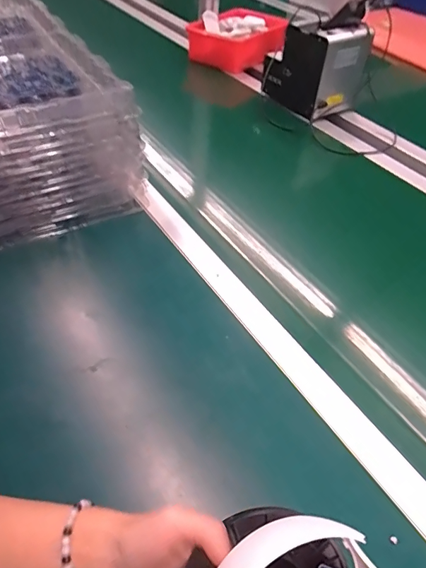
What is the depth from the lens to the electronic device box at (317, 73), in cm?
86.4
